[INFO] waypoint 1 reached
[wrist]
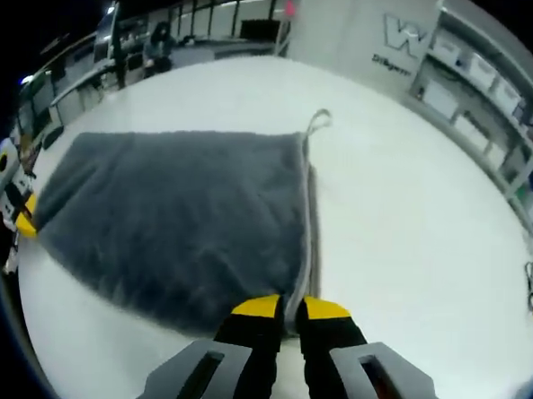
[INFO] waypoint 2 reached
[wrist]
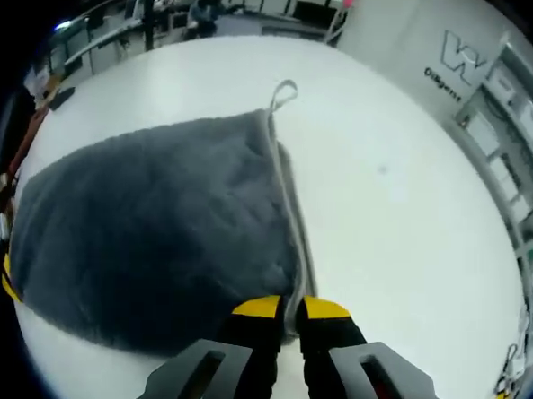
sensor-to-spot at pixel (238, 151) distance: 14.6 cm.
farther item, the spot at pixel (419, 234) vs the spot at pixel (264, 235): The spot at pixel (419, 234).
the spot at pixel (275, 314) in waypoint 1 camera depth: 7.7 cm.
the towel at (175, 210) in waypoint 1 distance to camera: 14.2 cm.
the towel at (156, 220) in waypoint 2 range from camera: 11.4 cm.
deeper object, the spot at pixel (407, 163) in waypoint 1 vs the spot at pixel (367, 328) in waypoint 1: The spot at pixel (407, 163) in waypoint 1.
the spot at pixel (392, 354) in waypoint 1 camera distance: 3.9 cm.
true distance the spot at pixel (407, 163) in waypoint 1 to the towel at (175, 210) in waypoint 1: 34.5 cm.
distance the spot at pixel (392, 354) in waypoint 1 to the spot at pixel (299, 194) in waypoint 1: 13.5 cm.
